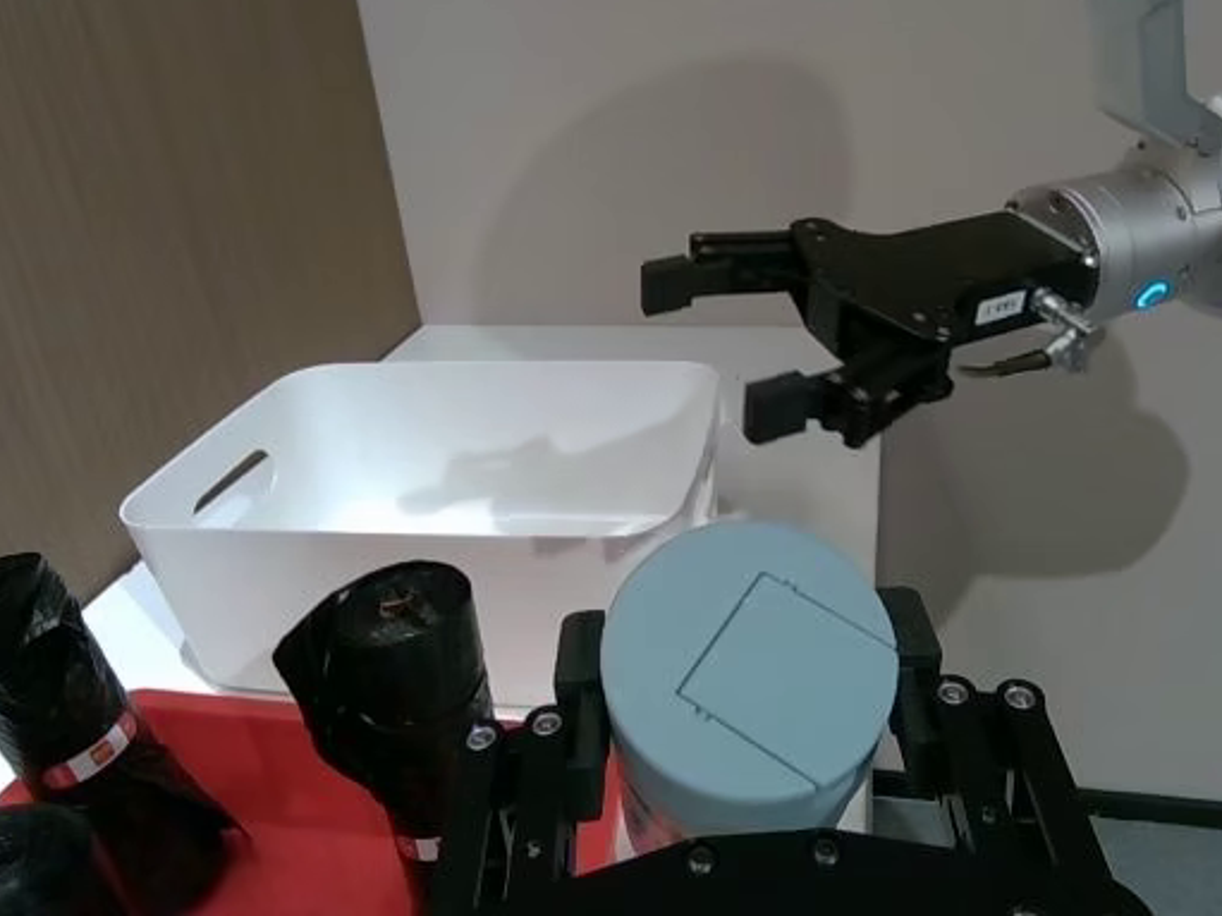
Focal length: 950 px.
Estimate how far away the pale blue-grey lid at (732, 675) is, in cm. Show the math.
True size ≈ 4.9 cm
Endpoints: (604, 684), (897, 664)
Size in pixels = √((897 - 604)² + (684 - 664)²) = 294 px
Distance from the camera = focal length × true size / size in pixels = 950 × 4.9 / 294 = 15.8 cm
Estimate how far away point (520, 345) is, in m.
0.94
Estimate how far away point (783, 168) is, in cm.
88.2
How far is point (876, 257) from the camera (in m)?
0.33
